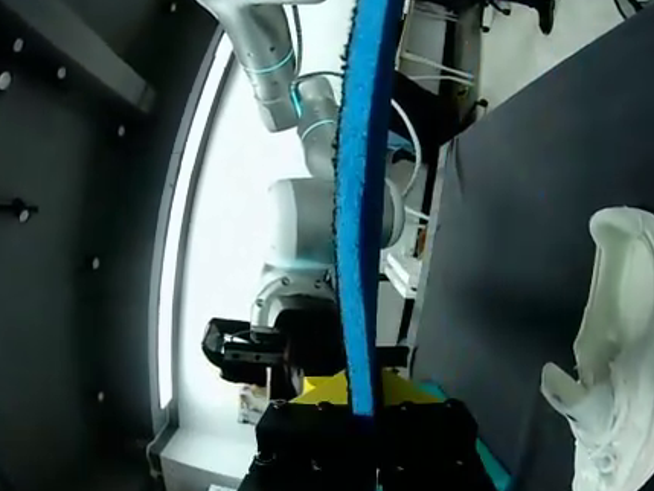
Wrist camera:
- Work out which of the spot at [442, 386] and the spot at [176, 58] is closer to the camera.
- Should be the spot at [442, 386].
- From the camera, how far is the spot at [557, 160]?
- The spot at [557, 160] sits about 1.2 ft away.
- Checking: how far is the spot at [148, 397] from the spot at [557, 160]?
- That's roughly 12.5 ft.
- Where along the depth axis is the spot at [148, 397], counting from the camera?
- 9.3 ft.
- Which of these two is further from the camera: the spot at [246, 438], the spot at [479, 345]?
- Looks like the spot at [246, 438].
- How far off is the spot at [192, 327] from whoever took this picture?
- I'd estimate 10.5 ft.
